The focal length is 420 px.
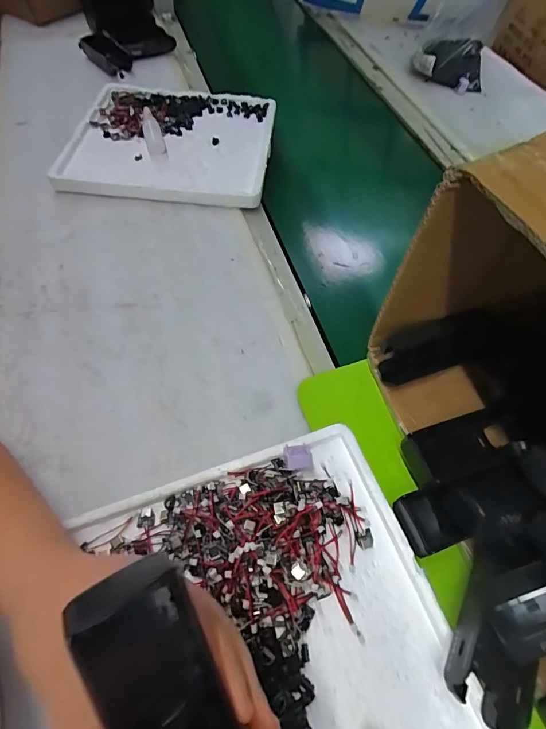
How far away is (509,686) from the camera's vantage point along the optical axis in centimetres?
26.0

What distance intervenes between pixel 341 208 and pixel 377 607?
1.45 metres

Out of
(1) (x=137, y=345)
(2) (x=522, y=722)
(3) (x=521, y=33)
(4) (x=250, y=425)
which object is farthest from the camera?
(3) (x=521, y=33)

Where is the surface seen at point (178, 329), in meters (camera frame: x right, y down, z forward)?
(-0.101, -0.037, 0.449)

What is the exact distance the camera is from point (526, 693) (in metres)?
0.25

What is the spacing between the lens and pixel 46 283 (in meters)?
0.46

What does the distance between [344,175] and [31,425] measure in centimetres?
128.7

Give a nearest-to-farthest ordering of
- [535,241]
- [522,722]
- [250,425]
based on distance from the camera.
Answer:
[535,241]
[522,722]
[250,425]

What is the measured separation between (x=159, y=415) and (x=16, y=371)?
5.82 inches

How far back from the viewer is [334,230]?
1639 mm

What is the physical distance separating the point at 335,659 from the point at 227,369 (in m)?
0.25

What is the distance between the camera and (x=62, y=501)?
1.125ft

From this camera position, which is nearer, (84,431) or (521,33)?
(84,431)

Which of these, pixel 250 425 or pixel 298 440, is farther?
pixel 250 425

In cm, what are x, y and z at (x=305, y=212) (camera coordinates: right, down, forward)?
(12.3, -57.8, 159.0)

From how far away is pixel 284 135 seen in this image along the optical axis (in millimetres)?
1219

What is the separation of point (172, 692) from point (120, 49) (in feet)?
3.08

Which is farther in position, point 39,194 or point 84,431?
point 39,194

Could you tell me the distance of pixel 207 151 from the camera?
0.59 m

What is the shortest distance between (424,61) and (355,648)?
0.90m

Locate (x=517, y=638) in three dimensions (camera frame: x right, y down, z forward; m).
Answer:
(0.148, 0.166, 0.254)

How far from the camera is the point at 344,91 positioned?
105.4cm

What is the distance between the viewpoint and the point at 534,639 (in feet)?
0.83
